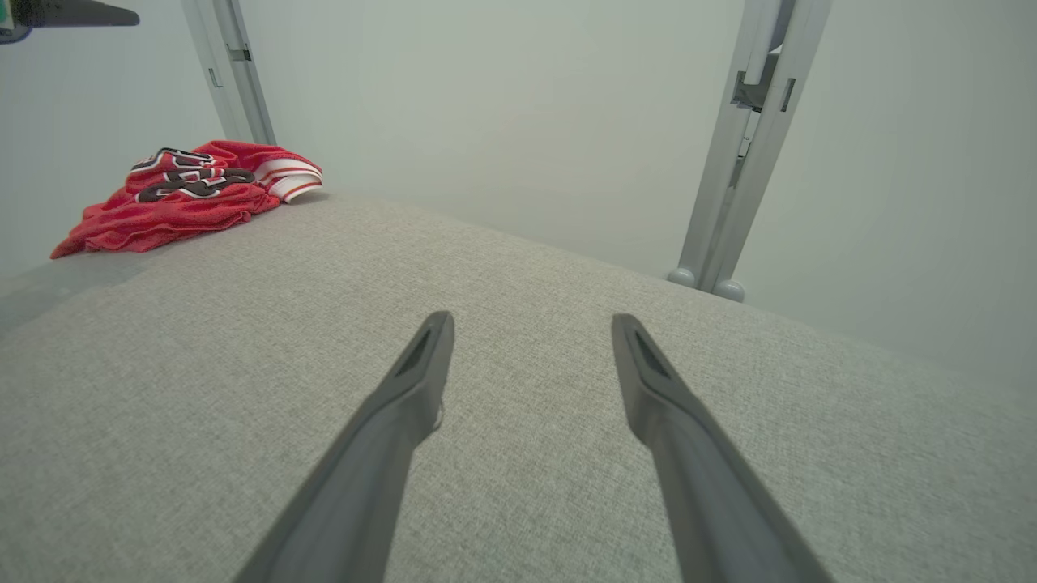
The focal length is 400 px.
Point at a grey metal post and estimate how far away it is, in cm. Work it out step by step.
Pixel: (233, 74)
Opposite edges: (205, 78), (254, 65)
Apparent span = √((254 − 205)² + (78 − 65)²) = 51 px
Actual span ≈ 11.0 cm
Depth = focal length × actual span / apparent span = 400 × 11.0 / 51 = 86.3 cm
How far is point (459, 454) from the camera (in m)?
0.176
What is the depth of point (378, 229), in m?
0.382
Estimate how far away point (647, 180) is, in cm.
56.1
